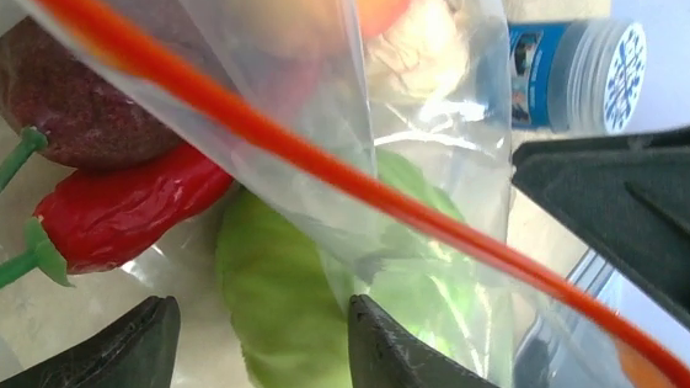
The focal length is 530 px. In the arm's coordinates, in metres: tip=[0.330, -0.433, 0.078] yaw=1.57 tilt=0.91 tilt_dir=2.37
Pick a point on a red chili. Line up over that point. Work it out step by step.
Red chili: at (108, 213)
Going straight down, the gripper lands at: (152, 253)
Offset right in the picture: about -0.032 m
Offset up in the picture: about 0.026 m
Picture right, in the arm's axes = (cos(yaw), sin(yaw)) = (cos(1.57), sin(1.57)) = (0.001, 1.000)
Picture up, in the arm's axes = (-sin(yaw), cos(yaw)) = (-1.000, 0.001)
Move = offset right * picture right + offset up * picture up = -0.032 * (0.001, 1.000) + 0.026 * (-1.000, 0.001) = (-0.026, -0.032) m
Goal = tip + move = (0.330, -0.433) + (-0.026, -0.032) = (0.304, -0.465) m
Length of the move = sqrt((-0.026)^2 + (-0.032)^2) = 0.041 m
Lined up before the move (within 0.02 m)? 0.041 >= 0.02, so no
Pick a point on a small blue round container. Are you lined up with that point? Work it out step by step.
Small blue round container: at (578, 58)
Going straight down, the gripper lands at: (152, 253)
Offset right in the picture: about 0.210 m
Offset up in the picture: about 0.075 m
Picture right, in the arm's axes = (cos(yaw), sin(yaw)) = (cos(1.57), sin(1.57)) = (0.001, 1.000)
Picture up, in the arm's axes = (-sin(yaw), cos(yaw)) = (-1.000, 0.001)
Move = offset right * picture right + offset up * picture up = 0.210 * (0.001, 1.000) + 0.075 * (-1.000, 0.001) = (-0.075, 0.210) m
Goal = tip + move = (0.330, -0.433) + (-0.075, 0.210) = (0.255, -0.223) m
Length of the move = sqrt((-0.075)^2 + 0.210^2) = 0.223 m
Lined up (within 0.02 m)? 0.223 >= 0.02, so no
